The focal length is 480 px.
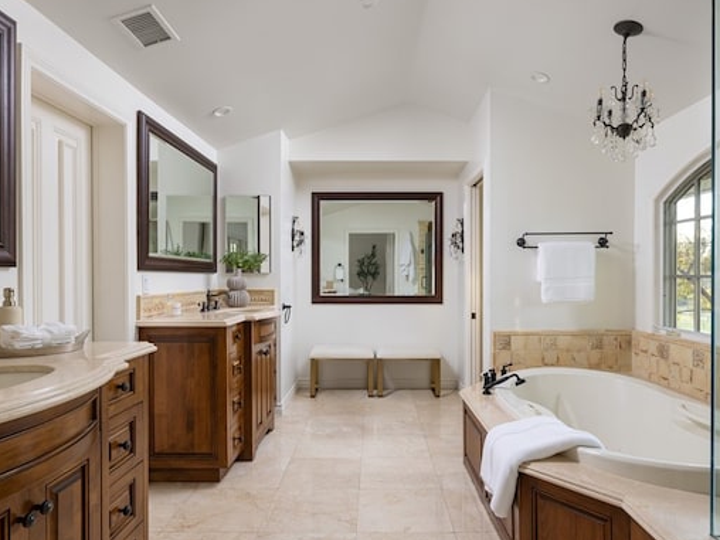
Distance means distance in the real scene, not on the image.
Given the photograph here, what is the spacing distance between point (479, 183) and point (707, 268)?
201cm

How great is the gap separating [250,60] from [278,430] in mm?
2616

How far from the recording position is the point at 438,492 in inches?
102

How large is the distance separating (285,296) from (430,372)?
1729 mm

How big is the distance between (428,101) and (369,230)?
142 cm

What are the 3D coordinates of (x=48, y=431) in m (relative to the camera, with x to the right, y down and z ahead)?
(-0.73, 0.38, 1.11)

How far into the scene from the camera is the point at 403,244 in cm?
507

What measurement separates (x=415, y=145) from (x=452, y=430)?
100 inches

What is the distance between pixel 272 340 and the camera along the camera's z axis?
12.0ft

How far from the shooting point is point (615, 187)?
11.6ft

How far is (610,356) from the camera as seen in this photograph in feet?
11.4

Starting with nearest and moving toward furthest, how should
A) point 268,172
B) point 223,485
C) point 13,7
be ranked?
1. point 13,7
2. point 223,485
3. point 268,172

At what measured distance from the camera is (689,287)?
307 centimetres

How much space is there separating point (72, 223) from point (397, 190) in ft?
10.7

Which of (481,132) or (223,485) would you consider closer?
(223,485)

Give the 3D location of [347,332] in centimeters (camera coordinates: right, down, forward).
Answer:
(-13, 66, 504)

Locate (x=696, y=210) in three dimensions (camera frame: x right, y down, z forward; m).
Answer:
(2.12, -0.37, 3.00)

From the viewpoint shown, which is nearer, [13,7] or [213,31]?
[13,7]

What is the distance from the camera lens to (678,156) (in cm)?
303

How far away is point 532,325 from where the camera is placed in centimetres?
350

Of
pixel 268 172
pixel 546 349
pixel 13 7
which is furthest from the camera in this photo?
pixel 268 172

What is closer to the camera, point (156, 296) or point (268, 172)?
point (156, 296)

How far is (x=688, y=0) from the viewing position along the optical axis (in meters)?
2.26
